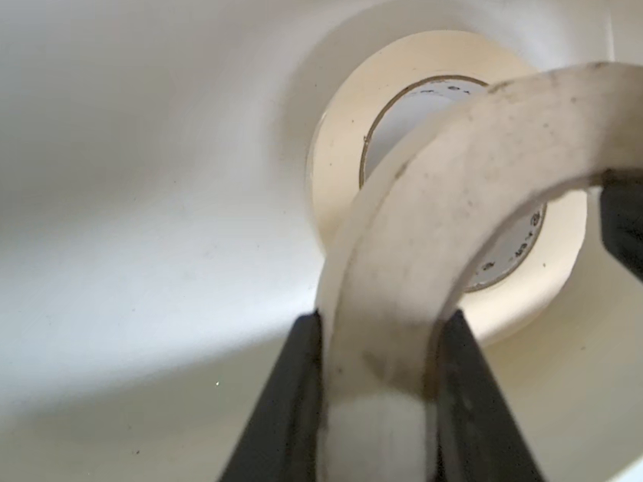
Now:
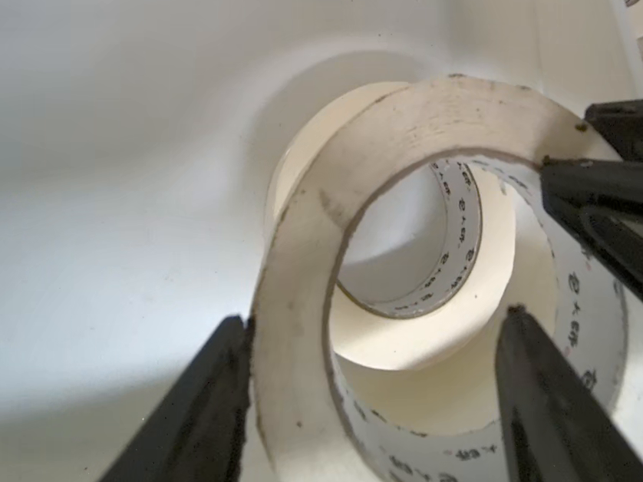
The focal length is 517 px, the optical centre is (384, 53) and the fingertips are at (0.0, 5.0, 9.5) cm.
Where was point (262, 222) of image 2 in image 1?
[303, 192]
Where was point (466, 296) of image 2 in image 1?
[533, 265]
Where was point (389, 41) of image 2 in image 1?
out of view
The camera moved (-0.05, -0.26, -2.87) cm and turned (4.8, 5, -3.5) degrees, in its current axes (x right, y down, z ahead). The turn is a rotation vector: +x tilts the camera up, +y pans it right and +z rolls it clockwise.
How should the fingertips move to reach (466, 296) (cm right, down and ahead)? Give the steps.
Match in image 1: (533, 265)
Lens distortion: small, but non-square pixels can throw off triangulation
Depth ≈ 23.3 cm
Right of the camera ≈ 3.7 cm
Down from the camera ≈ 10.2 cm
Offset = (right, down, depth) - fingertips = (3.7, 10.2, 23.3) - (0.0, 5.0, 9.5) = (3.7, 5.2, 13.8) cm
Would closing now pinch that exact spot? no
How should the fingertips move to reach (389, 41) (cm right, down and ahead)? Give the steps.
Match in image 1: out of view, so can't triangulate
Depth ≈ 29.4 cm
Right of the camera = (x - centre x) * depth / focal length = (389 - 384) * 29.4 / 517 = 0.3 cm
Down from the camera = (y - centre y) * depth / focal length = (41 - 53) * 29.4 / 517 = -0.7 cm
Offset = (right, down, depth) - fingertips = (0.3, -0.7, 29.4) - (0.0, 5.0, 9.5) = (0.3, -5.7, 19.9) cm
Would closing now pinch that exact spot? no
